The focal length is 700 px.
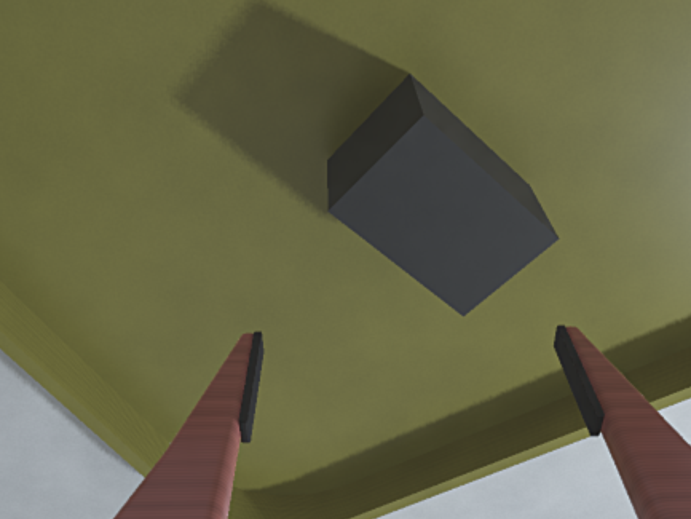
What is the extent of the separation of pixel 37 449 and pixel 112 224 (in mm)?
115

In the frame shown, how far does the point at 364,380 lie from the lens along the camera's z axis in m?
0.254

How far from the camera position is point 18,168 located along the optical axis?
20.5 cm

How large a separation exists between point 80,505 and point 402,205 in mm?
207

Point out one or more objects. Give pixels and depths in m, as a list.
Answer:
- tray [260,11]: 0.183 m
- block [436,198]: 0.178 m

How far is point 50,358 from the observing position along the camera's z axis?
0.757ft

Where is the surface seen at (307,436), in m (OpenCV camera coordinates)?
(-0.015, 0.069, 0.269)

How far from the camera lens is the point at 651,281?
0.233 meters

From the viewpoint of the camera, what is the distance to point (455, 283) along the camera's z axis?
0.632 feet

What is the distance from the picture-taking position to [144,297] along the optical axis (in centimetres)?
23.1

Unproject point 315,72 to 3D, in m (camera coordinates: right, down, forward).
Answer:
(-0.008, -0.051, 0.192)

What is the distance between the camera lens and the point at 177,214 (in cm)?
21.5

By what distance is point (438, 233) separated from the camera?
0.604 feet
